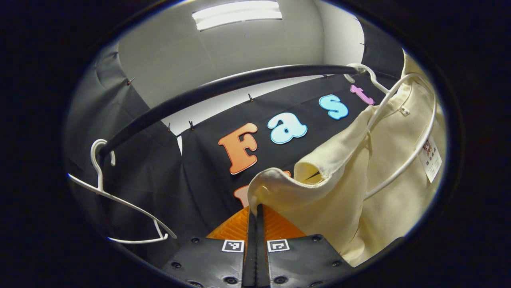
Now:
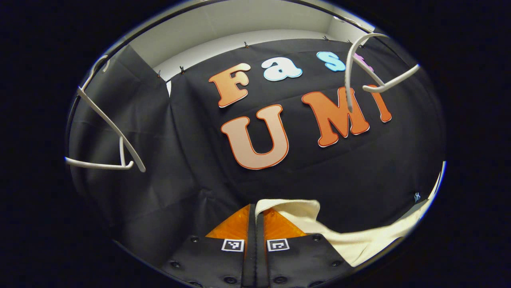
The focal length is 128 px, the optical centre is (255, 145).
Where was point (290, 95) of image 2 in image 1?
[297, 158]
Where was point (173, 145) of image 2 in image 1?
[188, 204]
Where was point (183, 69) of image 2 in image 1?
[192, 125]
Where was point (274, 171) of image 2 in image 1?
hidden
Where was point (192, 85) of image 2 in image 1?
[203, 144]
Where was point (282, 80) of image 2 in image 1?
[288, 142]
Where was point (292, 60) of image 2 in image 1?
[296, 114]
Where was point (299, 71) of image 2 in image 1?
[304, 128]
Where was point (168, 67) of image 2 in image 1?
[177, 120]
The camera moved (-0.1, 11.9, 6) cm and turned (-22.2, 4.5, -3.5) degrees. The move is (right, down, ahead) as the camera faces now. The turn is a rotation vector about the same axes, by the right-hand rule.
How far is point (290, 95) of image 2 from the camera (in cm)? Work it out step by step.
Same point in image 1: (297, 158)
Lens distortion: too large to triangulate
Depth ≈ 61.7 cm
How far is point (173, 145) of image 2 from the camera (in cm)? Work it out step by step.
Same point in image 1: (188, 204)
Lens distortion: too large to triangulate
Depth ≈ 62.0 cm
